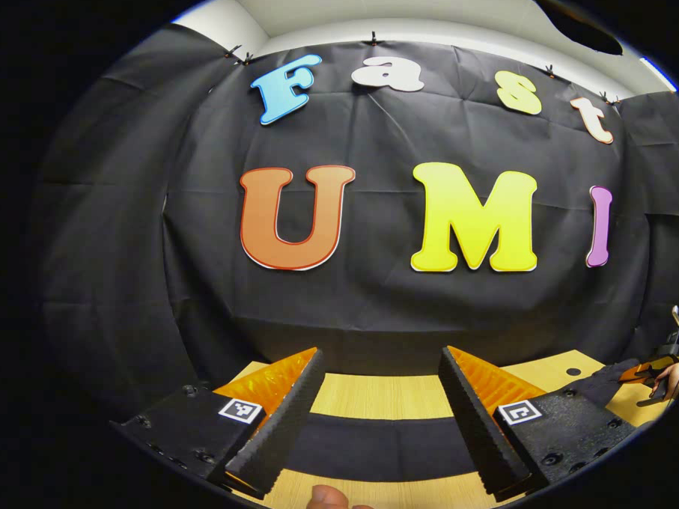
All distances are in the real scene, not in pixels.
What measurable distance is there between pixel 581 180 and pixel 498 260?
49.3 cm

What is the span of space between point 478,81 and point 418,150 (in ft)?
1.363

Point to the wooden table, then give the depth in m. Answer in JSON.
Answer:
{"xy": [376, 396], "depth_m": 0.529}

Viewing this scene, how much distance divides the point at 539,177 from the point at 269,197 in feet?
2.528

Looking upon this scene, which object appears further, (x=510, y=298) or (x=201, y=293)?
(x=201, y=293)

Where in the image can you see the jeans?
(384,447)

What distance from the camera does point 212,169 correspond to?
0.606m

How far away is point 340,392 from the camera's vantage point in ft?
1.806

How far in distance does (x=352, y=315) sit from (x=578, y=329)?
76.3 cm

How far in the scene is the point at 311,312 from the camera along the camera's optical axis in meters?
0.589

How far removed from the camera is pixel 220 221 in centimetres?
61.2

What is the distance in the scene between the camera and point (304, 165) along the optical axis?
591 mm

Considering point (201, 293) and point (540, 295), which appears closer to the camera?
point (540, 295)

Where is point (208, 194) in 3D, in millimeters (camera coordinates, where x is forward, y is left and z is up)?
(605, 389, 189)

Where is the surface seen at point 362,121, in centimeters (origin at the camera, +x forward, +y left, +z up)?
(56.5, -4.4, 41.3)

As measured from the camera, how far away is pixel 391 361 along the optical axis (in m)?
0.585

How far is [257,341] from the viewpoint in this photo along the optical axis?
0.626 metres

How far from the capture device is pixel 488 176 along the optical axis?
0.514 metres
